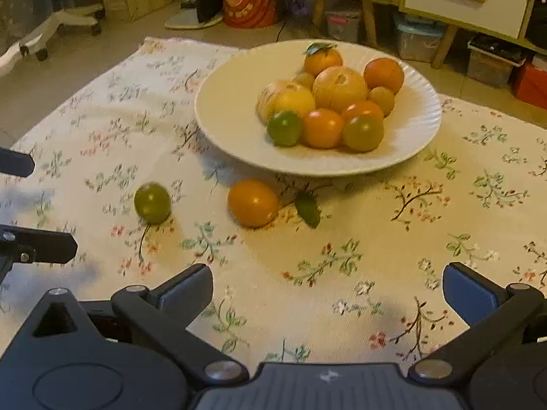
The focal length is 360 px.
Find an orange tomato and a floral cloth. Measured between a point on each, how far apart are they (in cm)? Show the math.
Orange tomato: pixel (324, 125), depth ≈ 27.4 cm
Floral cloth: pixel (502, 196), depth ≈ 26.8 cm
Difference across the image ≈ 15.6 cm
Depth difference = 27.4 − 26.8 = 0.6 cm
Distance = √(difference across the image² + depth difference²) = √(15.6² + 0.6²) = 15.6 cm
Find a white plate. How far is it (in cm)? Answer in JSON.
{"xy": [225, 101], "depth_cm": 29.8}
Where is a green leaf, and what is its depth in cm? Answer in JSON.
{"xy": [305, 202], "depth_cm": 26.1}
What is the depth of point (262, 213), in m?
0.235
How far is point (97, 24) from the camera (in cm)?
135.8
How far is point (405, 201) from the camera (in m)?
0.259
